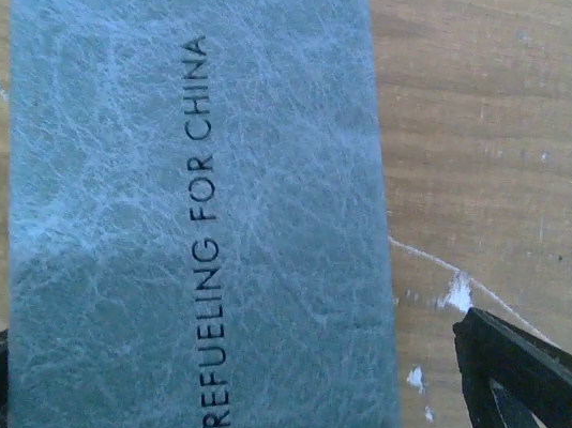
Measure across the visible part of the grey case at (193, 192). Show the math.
Actual size ≈ 6.3 cm
Edge pixels: (11, 192), (382, 192)
Apparent size = 382 - 11 = 371 px
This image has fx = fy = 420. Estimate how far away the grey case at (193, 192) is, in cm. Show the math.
Distance from the camera = focal length × actual size / apparent size = 420 × 6.3 / 371 = 7.1 cm
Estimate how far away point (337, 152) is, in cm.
7.5
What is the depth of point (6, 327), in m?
0.10
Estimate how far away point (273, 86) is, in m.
0.07
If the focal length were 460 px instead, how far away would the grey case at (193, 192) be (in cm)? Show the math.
Distance from the camera = focal length × actual size / apparent size = 460 × 6.3 / 371 = 7.8 cm
